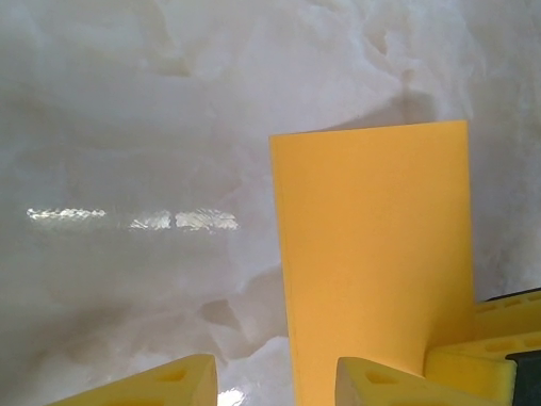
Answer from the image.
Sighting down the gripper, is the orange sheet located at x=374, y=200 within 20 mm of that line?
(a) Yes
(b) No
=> (b) No
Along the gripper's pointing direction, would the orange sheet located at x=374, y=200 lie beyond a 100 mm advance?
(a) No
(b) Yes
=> (a) No
